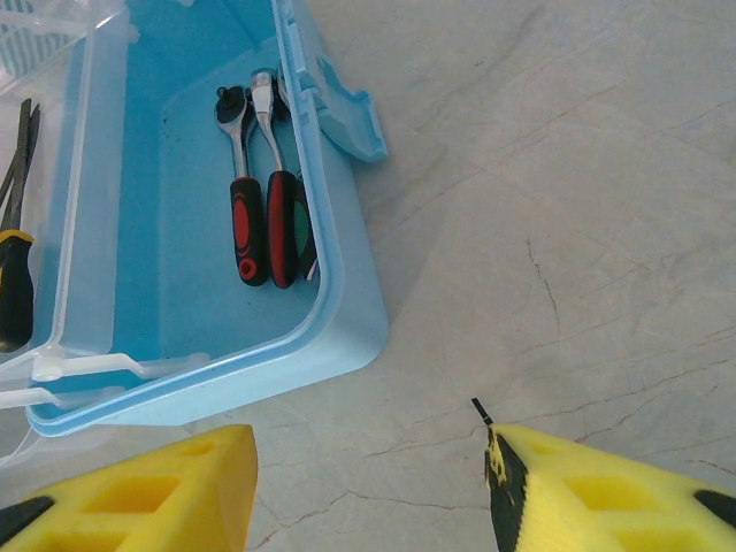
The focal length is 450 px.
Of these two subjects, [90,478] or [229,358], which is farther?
[229,358]

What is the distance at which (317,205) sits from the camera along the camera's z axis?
0.163 meters

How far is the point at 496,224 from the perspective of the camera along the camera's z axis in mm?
209

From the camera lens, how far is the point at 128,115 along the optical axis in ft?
1.028

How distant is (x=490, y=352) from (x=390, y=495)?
0.238 feet

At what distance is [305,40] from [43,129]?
170mm

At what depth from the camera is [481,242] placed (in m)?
0.209

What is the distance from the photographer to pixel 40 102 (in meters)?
0.276

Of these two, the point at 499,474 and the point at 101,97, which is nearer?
the point at 499,474

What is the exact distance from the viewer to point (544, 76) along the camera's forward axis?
0.226 m

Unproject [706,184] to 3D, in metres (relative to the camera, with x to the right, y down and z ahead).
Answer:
(0.137, -0.037, 0.179)

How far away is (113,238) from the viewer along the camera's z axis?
0.196 metres

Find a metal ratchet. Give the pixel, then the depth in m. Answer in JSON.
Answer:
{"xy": [245, 224], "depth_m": 0.247}

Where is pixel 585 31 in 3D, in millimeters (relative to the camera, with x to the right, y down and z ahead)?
(113, -124, 225)

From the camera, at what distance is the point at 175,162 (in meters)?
0.318

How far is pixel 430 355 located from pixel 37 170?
0.768 feet

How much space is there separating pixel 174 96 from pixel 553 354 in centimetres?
32.5
